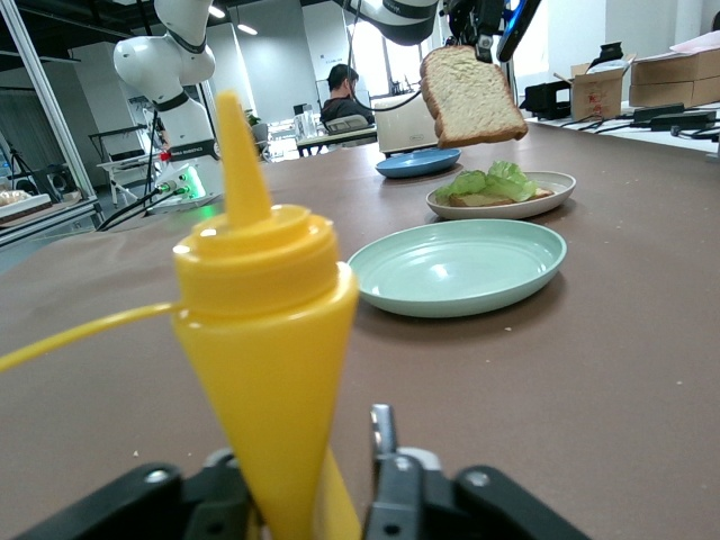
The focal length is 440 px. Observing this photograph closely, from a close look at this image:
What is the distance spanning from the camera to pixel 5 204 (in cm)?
172.2

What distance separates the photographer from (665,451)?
0.639 ft

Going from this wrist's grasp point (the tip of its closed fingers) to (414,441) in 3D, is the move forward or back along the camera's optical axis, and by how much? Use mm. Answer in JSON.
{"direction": "forward", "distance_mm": 66}

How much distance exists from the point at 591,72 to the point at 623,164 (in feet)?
2.416

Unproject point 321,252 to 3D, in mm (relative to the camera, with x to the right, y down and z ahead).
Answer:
(-7, -3, 70)

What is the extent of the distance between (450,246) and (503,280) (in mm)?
105

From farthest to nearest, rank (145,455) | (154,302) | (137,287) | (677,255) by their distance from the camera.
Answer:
(137,287) > (154,302) > (677,255) > (145,455)

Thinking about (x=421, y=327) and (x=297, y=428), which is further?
(x=421, y=327)

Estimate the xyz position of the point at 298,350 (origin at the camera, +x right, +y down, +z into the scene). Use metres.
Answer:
(-0.010, 0.013, 0.070)

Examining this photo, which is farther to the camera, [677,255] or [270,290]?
[677,255]

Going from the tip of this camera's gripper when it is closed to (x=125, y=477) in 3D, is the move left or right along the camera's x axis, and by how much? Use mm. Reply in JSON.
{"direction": "left", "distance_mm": 50}

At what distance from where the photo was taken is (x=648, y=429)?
208mm

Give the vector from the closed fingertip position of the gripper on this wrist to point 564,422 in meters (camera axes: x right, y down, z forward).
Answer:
(0.114, 0.018, 0.058)

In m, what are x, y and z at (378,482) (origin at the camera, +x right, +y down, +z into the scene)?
(0.004, 0.054, 0.111)

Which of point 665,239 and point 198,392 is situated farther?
point 665,239

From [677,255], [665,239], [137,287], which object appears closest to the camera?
[677,255]

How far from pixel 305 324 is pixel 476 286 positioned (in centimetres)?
32.0

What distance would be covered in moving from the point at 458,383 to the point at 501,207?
30.4cm

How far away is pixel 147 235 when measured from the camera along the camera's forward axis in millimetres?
844

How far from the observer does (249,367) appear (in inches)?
2.74

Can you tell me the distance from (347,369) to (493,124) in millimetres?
384

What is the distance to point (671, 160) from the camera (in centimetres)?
67.5

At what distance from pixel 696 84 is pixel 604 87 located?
0.711 ft

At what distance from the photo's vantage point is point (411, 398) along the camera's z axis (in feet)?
0.860

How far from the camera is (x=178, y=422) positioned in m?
0.282

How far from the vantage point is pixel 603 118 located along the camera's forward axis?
1246mm

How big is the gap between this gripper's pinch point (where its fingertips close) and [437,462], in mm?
76
